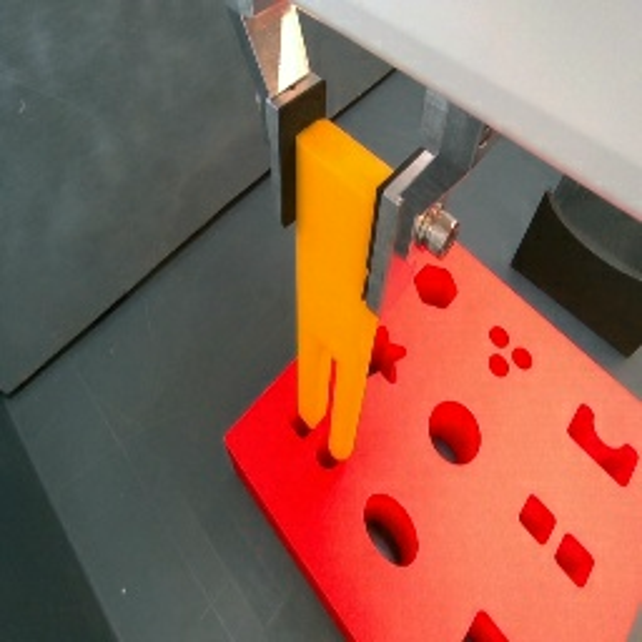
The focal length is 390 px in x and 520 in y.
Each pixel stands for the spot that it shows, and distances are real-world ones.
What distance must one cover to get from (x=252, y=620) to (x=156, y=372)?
17.0 cm

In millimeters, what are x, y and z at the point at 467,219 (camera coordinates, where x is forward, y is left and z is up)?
(419, -165, 84)

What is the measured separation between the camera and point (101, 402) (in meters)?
0.327

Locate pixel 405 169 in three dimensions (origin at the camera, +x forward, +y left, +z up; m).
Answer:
(0.115, -0.027, 0.034)

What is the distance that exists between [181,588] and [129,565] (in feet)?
0.133

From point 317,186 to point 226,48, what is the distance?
333mm

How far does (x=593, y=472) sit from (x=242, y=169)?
36.7 cm

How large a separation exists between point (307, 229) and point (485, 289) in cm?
21.7

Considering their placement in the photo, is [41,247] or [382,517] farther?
[41,247]

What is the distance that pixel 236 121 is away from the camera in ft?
1.360

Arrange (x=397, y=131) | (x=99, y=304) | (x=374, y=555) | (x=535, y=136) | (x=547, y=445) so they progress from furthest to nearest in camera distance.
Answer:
(x=397, y=131) > (x=99, y=304) > (x=547, y=445) > (x=374, y=555) > (x=535, y=136)

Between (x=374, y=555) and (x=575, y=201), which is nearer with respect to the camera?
(x=374, y=555)

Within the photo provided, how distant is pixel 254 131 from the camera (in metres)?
0.426

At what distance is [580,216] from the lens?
40.8 centimetres

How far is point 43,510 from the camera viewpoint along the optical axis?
0.281 metres

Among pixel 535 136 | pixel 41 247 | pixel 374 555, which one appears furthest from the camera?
pixel 41 247

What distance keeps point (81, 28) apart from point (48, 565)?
320 millimetres

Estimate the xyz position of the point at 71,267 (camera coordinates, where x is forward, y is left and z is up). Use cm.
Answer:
(34.1, 21.2, 3.7)

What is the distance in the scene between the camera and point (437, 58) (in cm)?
7.1

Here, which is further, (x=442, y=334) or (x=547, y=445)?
(x=442, y=334)

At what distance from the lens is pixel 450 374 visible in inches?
11.24

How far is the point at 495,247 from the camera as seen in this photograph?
40.4 centimetres

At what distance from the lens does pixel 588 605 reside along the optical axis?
22.3cm
